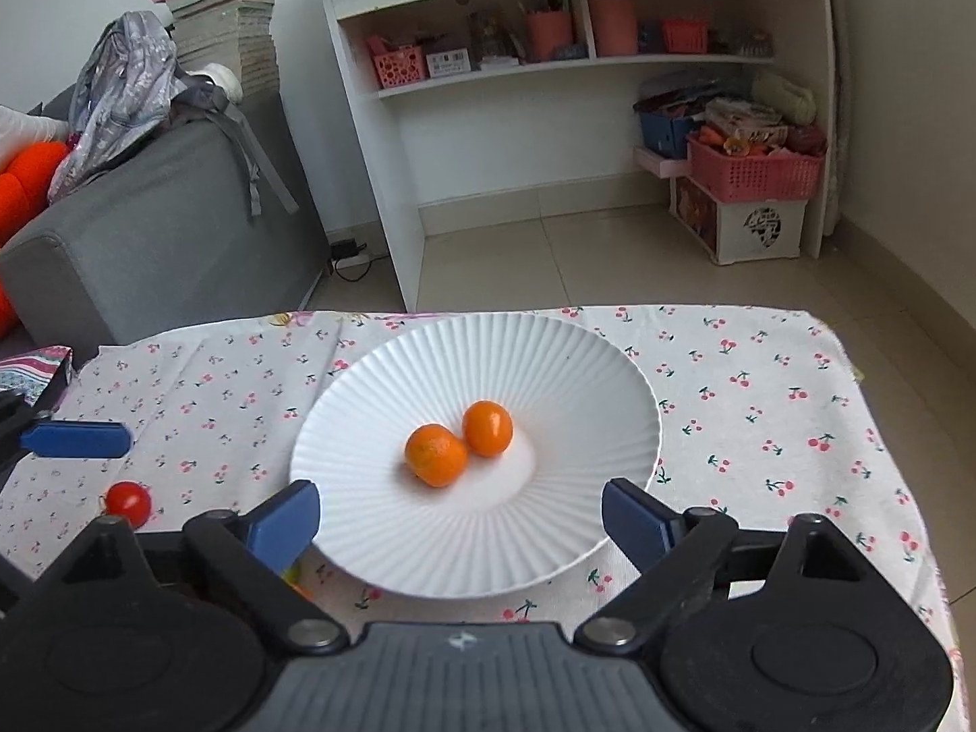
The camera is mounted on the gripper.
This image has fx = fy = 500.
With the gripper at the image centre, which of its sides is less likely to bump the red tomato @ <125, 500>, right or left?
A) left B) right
B
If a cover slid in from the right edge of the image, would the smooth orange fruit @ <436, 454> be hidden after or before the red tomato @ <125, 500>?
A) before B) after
A
